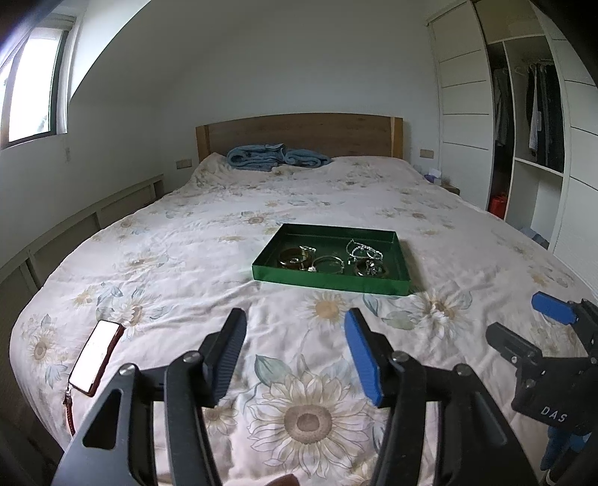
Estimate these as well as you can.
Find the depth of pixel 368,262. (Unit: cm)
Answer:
The depth is 46.7 cm.
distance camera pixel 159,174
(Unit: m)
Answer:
I'd estimate 1.867 m.
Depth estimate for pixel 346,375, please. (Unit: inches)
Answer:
That's 9.9 in.
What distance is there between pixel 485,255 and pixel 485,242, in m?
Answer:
Looks like 0.103 m.
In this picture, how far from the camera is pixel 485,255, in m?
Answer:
Close to 0.458 m.
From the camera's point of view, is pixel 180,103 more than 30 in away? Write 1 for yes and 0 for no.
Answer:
1
